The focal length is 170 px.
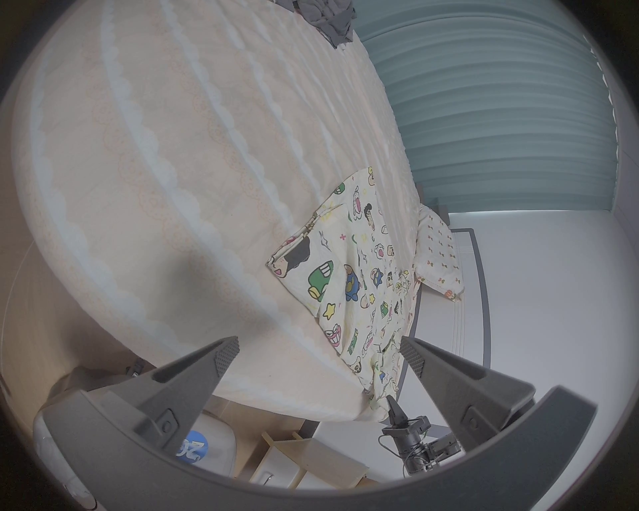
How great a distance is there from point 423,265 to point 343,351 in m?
0.808

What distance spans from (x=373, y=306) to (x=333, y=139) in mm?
335

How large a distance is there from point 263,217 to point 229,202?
3.6 centimetres

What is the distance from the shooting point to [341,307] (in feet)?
0.788

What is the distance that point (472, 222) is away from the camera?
4.026ft

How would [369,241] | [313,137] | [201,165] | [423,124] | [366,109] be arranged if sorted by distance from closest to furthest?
[201,165], [313,137], [369,241], [366,109], [423,124]

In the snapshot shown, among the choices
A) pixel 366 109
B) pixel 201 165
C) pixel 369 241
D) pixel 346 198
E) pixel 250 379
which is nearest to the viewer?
pixel 201 165

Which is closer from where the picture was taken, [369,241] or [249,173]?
[249,173]

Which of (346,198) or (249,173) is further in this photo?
(346,198)

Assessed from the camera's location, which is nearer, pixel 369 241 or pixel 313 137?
pixel 313 137

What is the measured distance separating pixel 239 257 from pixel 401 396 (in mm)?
958

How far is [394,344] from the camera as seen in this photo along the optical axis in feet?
1.639

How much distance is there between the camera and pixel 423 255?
2.881ft

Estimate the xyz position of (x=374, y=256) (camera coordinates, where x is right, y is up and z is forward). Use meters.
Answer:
(0.125, -0.002, 0.371)

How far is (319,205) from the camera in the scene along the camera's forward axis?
0.230 meters

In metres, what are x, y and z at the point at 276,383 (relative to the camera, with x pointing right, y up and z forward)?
(-0.047, -0.144, 0.165)

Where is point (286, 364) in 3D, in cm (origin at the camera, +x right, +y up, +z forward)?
(-3.6, -12.5, 17.8)

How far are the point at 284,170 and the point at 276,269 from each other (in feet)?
0.369

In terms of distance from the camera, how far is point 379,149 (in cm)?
46.7

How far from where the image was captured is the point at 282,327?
6.95 inches

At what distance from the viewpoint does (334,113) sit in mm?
269

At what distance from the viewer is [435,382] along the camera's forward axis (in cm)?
5.6

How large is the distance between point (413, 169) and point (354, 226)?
1495 millimetres
